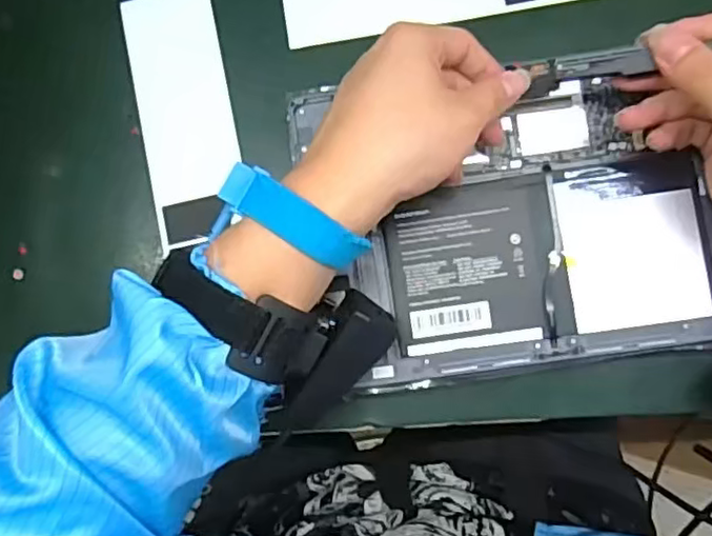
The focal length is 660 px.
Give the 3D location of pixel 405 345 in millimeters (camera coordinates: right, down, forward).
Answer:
(27, 43, 364)

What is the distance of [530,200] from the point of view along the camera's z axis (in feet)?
1.192

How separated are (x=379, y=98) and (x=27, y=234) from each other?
0.248 meters

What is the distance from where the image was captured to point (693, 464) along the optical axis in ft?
2.712

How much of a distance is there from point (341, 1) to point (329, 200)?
188mm

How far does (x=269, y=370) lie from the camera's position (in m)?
0.294

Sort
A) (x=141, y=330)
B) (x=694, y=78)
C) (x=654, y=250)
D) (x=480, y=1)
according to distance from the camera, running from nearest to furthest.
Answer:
(x=141, y=330), (x=694, y=78), (x=480, y=1), (x=654, y=250)

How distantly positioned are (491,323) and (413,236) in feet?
0.211

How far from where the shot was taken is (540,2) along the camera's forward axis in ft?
1.303

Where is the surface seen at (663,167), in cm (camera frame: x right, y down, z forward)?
(17.3, -5.6, 36.4)

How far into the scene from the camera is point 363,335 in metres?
0.320

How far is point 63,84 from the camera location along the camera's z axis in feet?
1.372

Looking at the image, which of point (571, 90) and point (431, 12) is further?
point (431, 12)

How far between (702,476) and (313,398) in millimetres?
684

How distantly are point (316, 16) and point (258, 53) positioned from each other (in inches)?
1.68

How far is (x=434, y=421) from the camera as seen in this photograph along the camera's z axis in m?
0.389

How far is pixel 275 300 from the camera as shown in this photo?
0.287 meters

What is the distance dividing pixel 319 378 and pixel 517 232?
136 millimetres

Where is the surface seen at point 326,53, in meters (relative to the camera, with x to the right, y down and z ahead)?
(-0.018, -0.134, 0.410)

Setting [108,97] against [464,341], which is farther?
[108,97]

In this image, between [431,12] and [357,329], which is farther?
[431,12]

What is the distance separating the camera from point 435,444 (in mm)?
543

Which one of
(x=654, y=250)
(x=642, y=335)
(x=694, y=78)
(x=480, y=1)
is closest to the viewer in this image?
(x=694, y=78)
